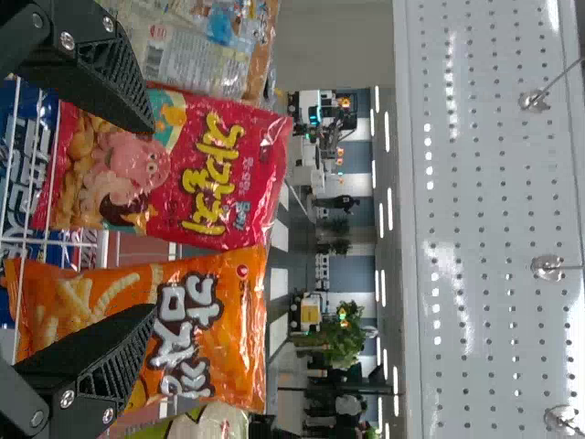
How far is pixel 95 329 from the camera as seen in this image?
136 mm

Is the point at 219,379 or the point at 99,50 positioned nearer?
the point at 99,50

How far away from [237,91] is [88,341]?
1.160 ft

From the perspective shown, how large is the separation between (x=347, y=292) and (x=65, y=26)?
25.776 feet

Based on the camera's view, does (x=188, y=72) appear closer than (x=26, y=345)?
No

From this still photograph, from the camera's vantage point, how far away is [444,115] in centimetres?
39.1

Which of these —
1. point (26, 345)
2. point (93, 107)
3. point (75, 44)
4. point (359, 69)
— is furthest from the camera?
point (359, 69)

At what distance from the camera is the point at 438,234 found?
1.236 feet

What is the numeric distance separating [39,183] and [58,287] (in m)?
0.13

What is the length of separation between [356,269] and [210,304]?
7.58 meters

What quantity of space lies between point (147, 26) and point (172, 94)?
7.4 centimetres

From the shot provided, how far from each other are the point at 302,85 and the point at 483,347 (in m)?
2.24

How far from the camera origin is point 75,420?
0.10m

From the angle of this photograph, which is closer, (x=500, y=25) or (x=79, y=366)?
(x=79, y=366)

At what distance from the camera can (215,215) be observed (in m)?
0.38

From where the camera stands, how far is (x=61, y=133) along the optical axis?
1.196ft

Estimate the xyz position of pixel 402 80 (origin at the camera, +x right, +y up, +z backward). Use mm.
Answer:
(119, 155, -403)

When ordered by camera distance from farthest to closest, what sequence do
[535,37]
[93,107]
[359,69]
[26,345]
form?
[359,69]
[535,37]
[26,345]
[93,107]

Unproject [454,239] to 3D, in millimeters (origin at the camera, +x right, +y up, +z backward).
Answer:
(164, -23, -374)

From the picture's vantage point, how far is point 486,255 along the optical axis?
1.204ft

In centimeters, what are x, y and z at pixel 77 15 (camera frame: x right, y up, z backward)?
(-6.4, 5.9, -10.4)

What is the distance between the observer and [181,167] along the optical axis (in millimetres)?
370

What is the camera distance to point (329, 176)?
820.0cm
